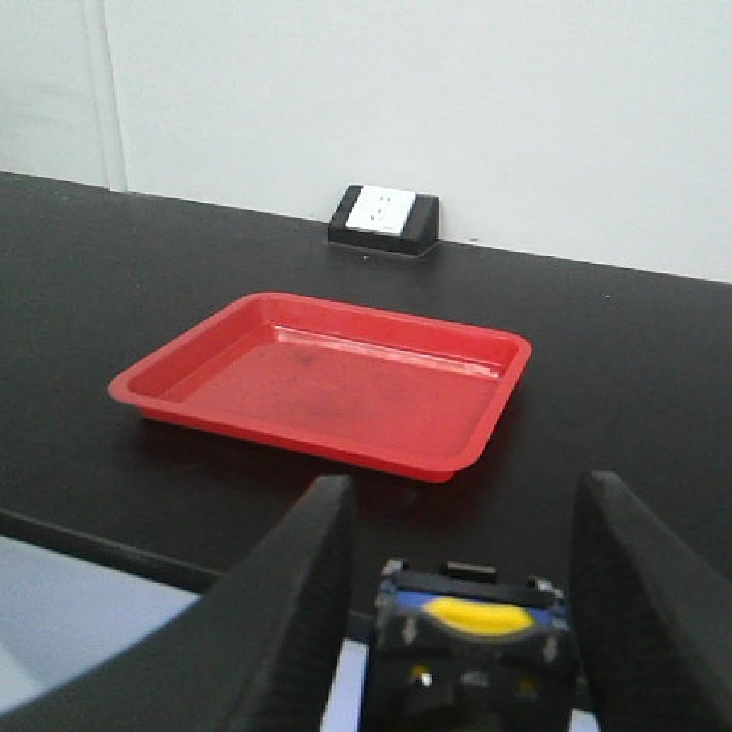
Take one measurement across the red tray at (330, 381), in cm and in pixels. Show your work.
Real size ≈ 33.2 cm
Opposite edges: (157, 349), (500, 413)
Apparent size = sqrt((500 - 157)^2 + (413 - 349)^2) = 349 px
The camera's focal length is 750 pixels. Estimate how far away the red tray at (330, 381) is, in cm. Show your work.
Depth = focal length * real size / apparent size = 750 * 33.2 / 349 = 71.3 cm
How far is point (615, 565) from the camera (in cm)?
9.5
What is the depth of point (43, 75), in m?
1.27
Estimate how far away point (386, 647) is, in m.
0.10
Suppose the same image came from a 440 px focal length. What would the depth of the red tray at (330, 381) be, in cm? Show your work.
Depth = focal length * real size / apparent size = 440 * 33.2 / 349 = 41.9 cm
